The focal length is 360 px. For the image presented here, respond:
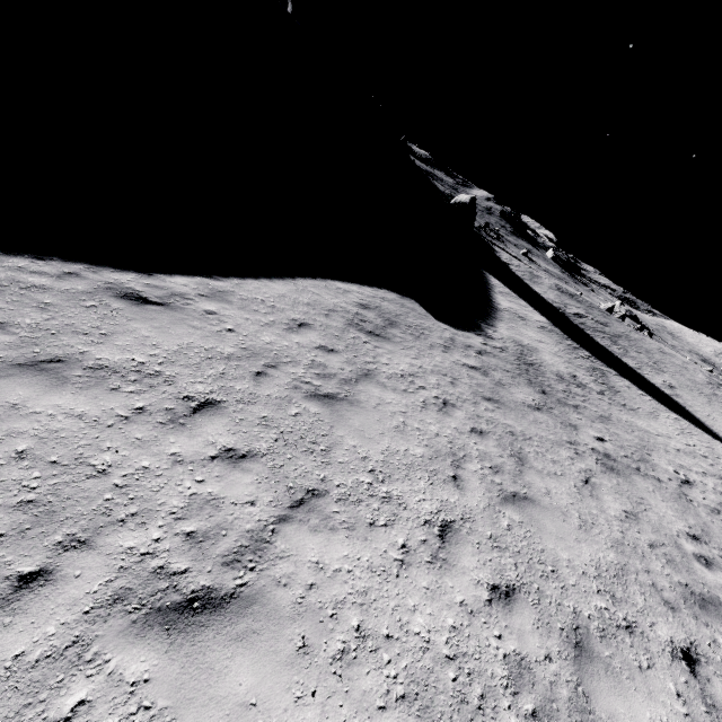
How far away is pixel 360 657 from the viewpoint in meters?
3.61

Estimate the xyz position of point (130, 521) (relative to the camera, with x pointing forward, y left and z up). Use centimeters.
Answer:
(385, 246, -172)

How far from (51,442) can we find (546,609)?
6.76 metres

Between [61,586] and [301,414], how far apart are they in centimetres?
370

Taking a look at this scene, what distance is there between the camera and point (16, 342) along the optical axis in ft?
17.0

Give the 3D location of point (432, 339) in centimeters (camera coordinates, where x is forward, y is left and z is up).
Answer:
(1298, -258, 79)

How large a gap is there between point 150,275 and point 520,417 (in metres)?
10.4

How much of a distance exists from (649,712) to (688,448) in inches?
666

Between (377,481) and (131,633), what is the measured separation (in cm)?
354

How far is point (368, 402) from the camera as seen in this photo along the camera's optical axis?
758 centimetres

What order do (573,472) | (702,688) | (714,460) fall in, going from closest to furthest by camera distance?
(702,688)
(573,472)
(714,460)

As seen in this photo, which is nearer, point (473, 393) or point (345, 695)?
point (345, 695)

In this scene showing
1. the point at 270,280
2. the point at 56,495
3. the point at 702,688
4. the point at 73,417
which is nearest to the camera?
the point at 56,495

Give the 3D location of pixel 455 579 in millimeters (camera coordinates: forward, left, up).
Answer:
(4812, -1256, -2910)

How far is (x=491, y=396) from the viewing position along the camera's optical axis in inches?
432

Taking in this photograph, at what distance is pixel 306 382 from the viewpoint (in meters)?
7.18

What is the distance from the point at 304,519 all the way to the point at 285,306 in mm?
6303

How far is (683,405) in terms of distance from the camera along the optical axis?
2272 centimetres

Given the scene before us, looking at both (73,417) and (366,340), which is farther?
(366,340)

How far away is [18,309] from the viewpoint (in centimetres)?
569

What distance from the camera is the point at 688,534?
920 centimetres

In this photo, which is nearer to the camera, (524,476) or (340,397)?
(340,397)

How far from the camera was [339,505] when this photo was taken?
16.7 feet
